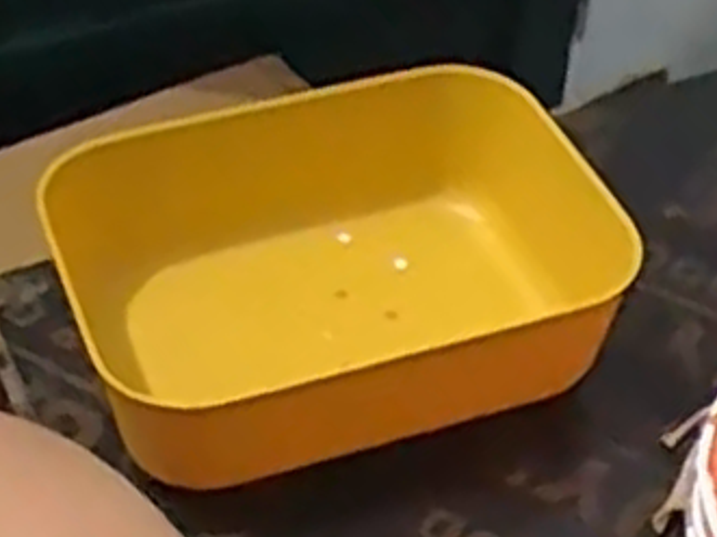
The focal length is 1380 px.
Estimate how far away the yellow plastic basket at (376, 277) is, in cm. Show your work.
Edge pixels: (79, 338), (612, 190)
Actual size ≈ 20.4 cm
Size in the image = √((612 − 79)² + (338 − 190)²) = 553 px
Distance from the camera = focal length × actual size ÷ size in the image = 1380 × 20.4 ÷ 553 = 50.9 cm
